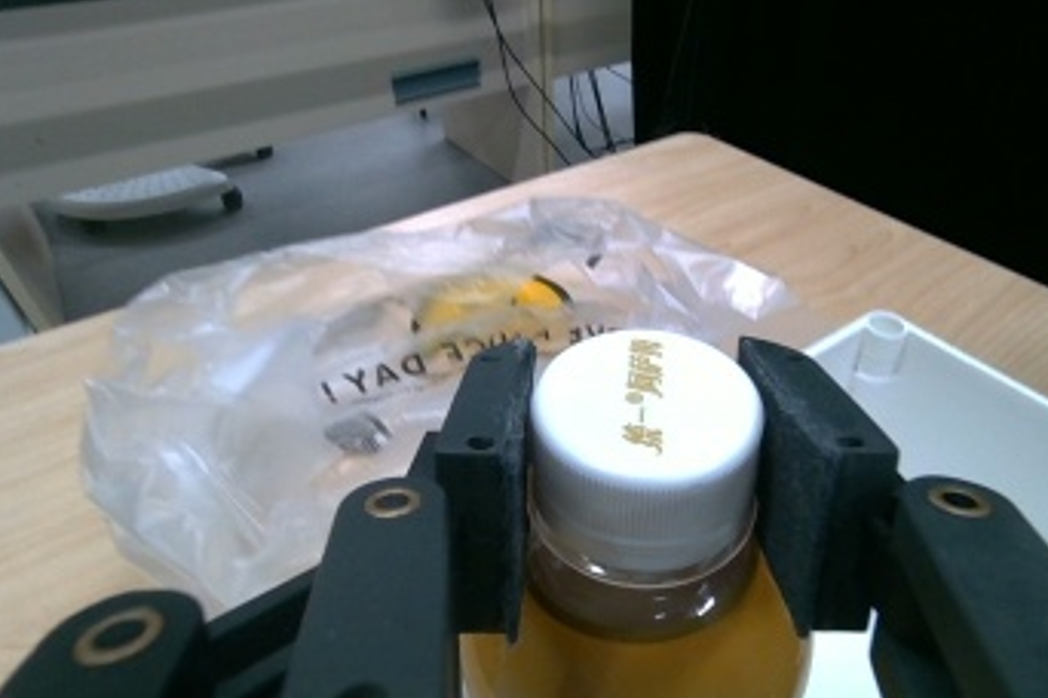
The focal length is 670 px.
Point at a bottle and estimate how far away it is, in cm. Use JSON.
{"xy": [660, 638], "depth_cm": 7.7}
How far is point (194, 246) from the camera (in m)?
1.67
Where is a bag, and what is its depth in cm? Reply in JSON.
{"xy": [271, 393], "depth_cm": 27.2}
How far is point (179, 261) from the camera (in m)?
1.61
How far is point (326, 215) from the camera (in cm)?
178.0
